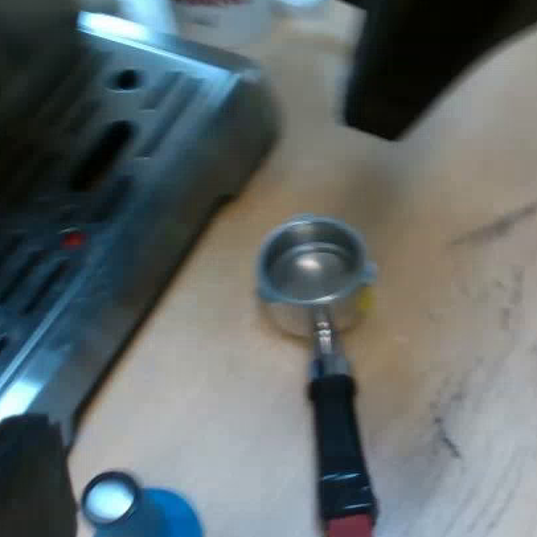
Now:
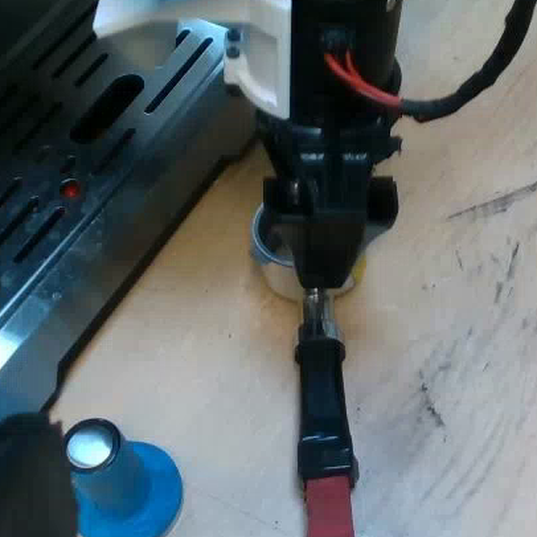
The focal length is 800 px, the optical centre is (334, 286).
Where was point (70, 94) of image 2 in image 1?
[65, 143]
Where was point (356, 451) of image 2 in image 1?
[375, 488]
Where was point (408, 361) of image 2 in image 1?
[420, 393]
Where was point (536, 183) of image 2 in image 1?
[534, 205]
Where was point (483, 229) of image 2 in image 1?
[485, 254]
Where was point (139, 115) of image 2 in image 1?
[135, 161]
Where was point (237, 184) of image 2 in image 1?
[236, 224]
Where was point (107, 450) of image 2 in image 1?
[128, 502]
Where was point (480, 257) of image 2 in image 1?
[485, 283]
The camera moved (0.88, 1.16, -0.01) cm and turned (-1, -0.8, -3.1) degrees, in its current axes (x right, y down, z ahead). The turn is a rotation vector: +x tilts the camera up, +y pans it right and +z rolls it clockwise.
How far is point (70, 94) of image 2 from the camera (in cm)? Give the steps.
In image 1: (65, 143)
Lens distortion: small
Without the rotation = (65, 143) rotated by (1, 0.8, 3.1) degrees = (85, 115)
Shift in y = 115 − 94 = 21 px
Pixels from centre = 115 − 286 = -171 px
Depth = (focal length × move down − pixels from centre × move ahead) / shift = (800 × 1.16 − (-171) × (-0.01)) / 21 = (928 − 1.71) / 21 = 926.29 / 21 = 44.1 cm
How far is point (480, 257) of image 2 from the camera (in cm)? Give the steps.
In image 1: (485, 283)
Lens distortion: small
Without the rotation = (485, 283) rotated by (1, 0.8, 3.1) degrees = (497, 278)
Shift in y = 278 − 257 = 21 px
Pixels from centre = 278 − 286 = -8 px
Depth = (focal length × move down − pixels from centre × move ahead) / shift = (800 × 1.16 − (-8) × (-0.01)) / 21 = (928 − 0.08) / 21 = 927.92 / 21 = 44.2 cm
